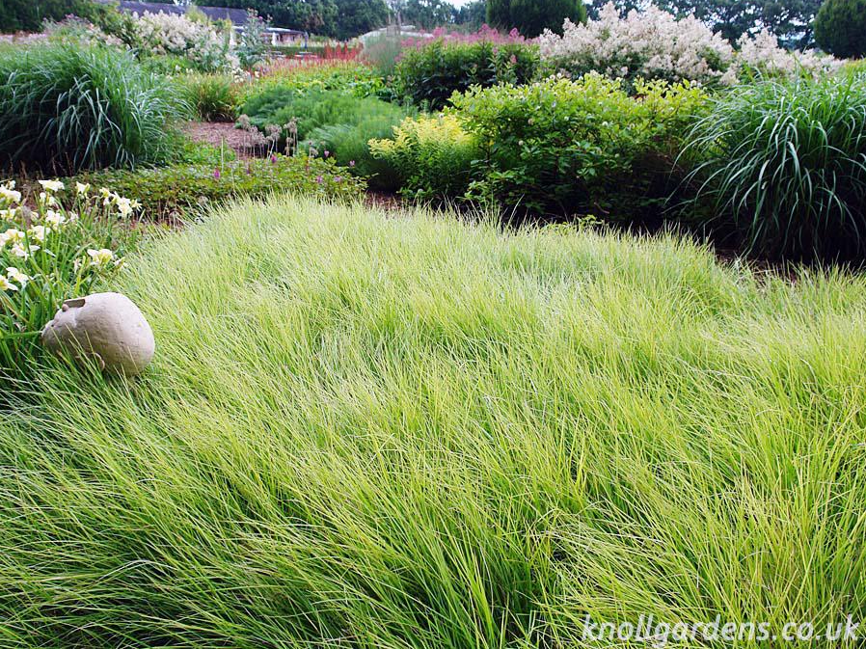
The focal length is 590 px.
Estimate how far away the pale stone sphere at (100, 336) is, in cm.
168.9
